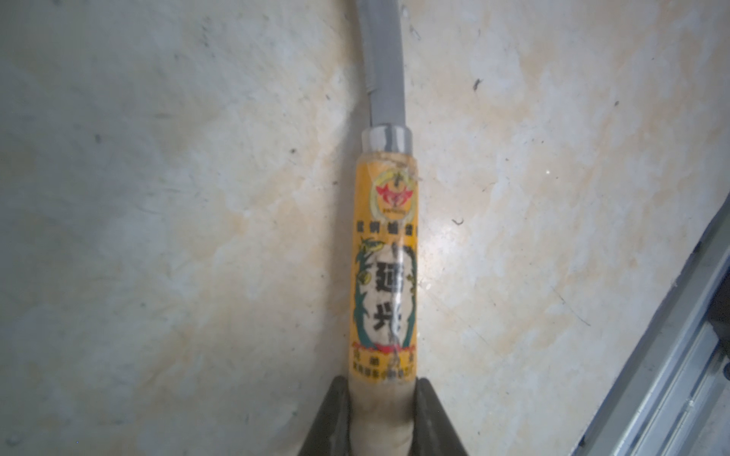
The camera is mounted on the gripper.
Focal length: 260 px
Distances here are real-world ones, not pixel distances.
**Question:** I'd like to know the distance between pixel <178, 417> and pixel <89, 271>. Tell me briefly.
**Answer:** Close to 4.6 centimetres.

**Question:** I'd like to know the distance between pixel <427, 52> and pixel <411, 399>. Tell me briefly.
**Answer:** Close to 11.1 centimetres.

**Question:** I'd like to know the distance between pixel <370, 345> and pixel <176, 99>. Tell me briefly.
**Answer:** Close to 8.4 centimetres.

